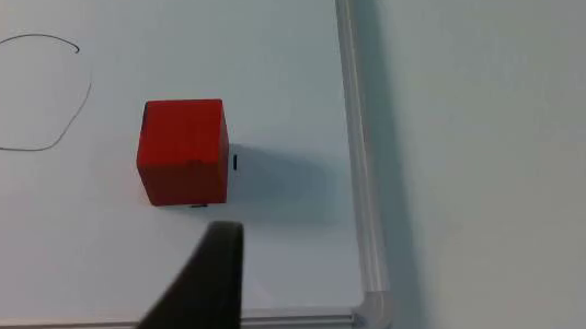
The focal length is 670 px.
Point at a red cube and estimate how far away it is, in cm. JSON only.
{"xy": [182, 150], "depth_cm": 40.1}
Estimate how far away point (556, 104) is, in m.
0.482
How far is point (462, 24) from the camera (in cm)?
54.1
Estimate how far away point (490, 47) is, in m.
0.523
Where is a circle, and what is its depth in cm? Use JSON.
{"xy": [18, 91], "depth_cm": 51.3}
